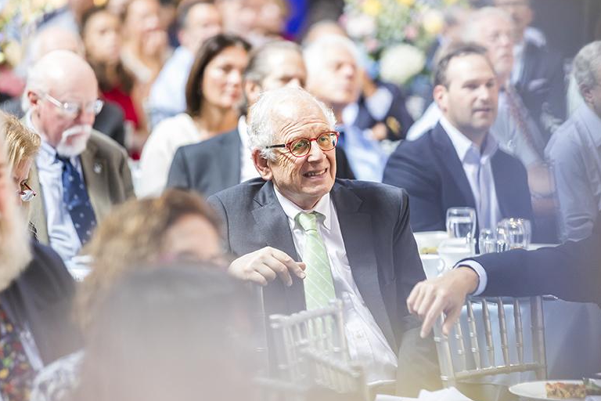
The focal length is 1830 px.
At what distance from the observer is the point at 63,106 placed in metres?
7.41

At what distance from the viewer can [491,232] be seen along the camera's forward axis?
678cm

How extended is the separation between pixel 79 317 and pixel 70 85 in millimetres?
4145

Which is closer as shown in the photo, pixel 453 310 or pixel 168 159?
pixel 453 310

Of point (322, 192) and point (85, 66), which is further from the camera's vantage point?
point (85, 66)

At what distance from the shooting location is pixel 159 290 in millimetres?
3279

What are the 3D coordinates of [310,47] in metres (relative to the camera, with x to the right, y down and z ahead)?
(0.06, -0.97, 11.59)

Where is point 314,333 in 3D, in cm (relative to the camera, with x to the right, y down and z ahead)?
(3, 30, 410)

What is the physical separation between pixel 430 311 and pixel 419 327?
0.19 metres

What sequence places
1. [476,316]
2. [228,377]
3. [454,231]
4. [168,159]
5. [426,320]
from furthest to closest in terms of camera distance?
1. [168,159]
2. [454,231]
3. [476,316]
4. [426,320]
5. [228,377]

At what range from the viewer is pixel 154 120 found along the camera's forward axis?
530 inches

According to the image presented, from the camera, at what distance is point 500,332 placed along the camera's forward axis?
467 cm

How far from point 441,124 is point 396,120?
5843 millimetres

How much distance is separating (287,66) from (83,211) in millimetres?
2113

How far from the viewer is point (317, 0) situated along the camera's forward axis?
1703 centimetres

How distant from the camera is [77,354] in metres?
3.38

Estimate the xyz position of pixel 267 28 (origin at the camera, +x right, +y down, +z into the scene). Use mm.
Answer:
(-285, -1471, 15660)

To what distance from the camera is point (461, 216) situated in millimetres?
7173

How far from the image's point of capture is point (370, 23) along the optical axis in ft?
43.4

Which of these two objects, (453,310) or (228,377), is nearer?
(228,377)

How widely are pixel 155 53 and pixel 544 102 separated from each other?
19.0 ft

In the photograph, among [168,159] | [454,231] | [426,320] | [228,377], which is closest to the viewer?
[228,377]

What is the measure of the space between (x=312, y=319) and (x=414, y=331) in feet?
1.21
